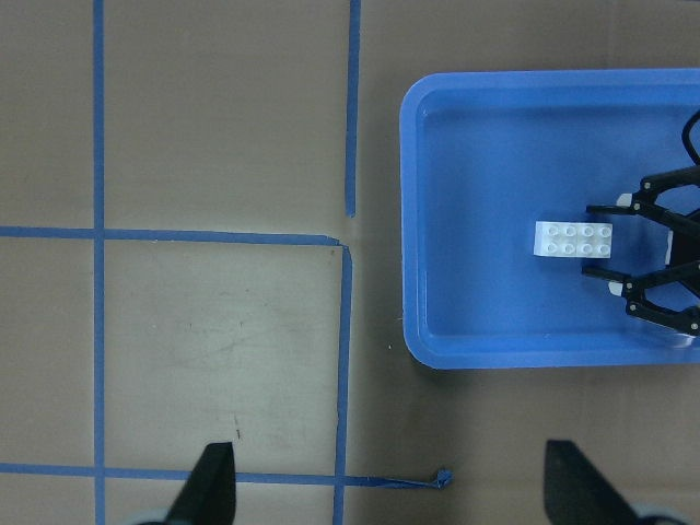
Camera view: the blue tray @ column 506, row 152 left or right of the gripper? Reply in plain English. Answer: With the gripper as reference, the blue tray @ column 506, row 152 sits to the right.
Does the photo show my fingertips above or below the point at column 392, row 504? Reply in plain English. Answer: The fingertips appear above the point at column 392, row 504 in the photo.
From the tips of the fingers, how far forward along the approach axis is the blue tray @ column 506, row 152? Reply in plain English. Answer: The axial distance from the jaws to the blue tray @ column 506, row 152 is 34.0 centimetres.
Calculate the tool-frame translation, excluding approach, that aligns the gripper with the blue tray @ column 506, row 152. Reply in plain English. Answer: To center the blue tray @ column 506, row 152 on the tool axis, the gripper moves 13.1 centimetres to the right and 12.7 centimetres up.
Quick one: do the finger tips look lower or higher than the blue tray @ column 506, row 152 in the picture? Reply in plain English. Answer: The finger tips are lower in the picture.
